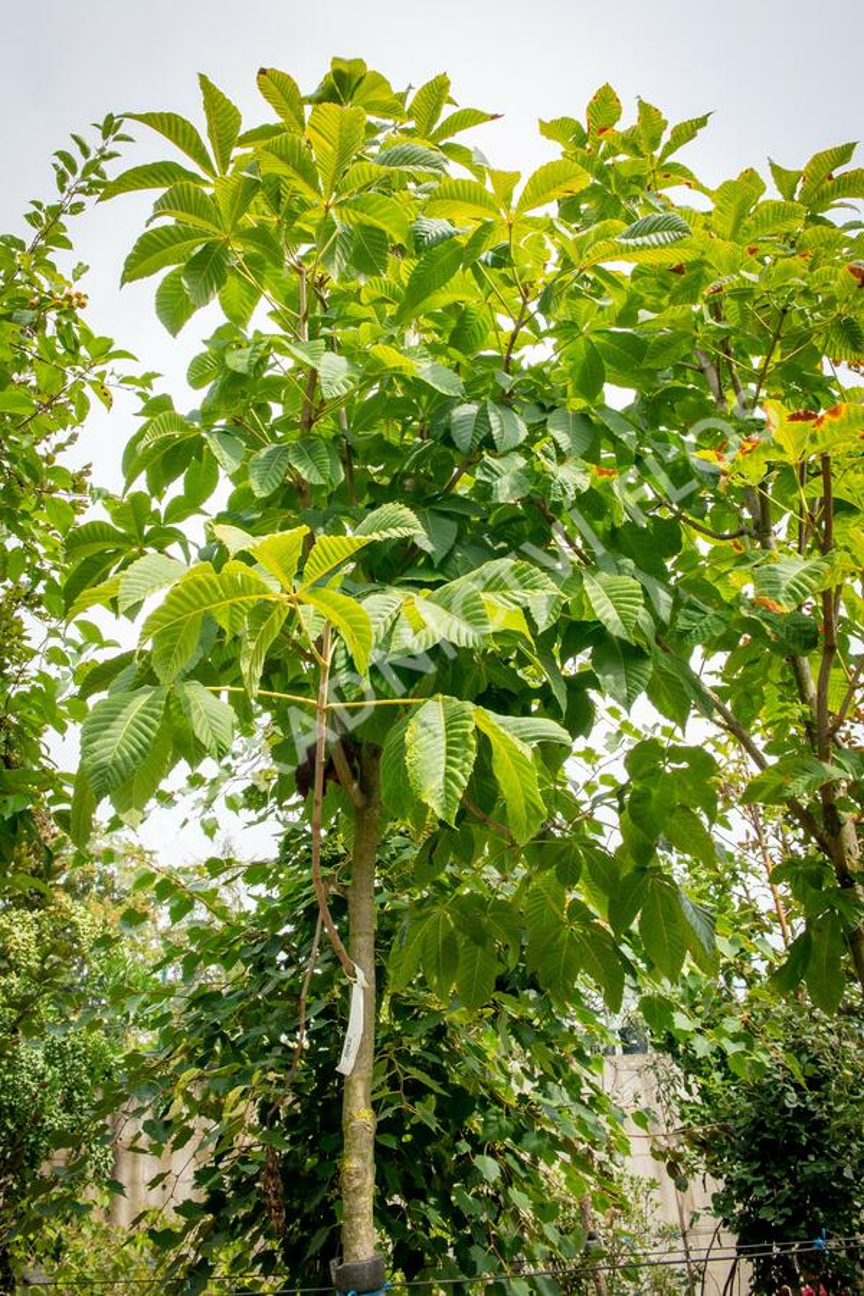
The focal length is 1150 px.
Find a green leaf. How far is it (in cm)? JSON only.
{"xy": [193, 608], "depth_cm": 163.4}
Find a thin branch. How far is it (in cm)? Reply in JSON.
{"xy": [318, 810], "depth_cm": 166.9}
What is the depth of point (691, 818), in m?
2.309
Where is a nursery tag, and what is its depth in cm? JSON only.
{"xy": [353, 1026], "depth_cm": 182.9}
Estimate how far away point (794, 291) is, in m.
2.664
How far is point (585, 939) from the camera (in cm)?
242.3
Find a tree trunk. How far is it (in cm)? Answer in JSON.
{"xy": [363, 1064], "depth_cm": 213.4}
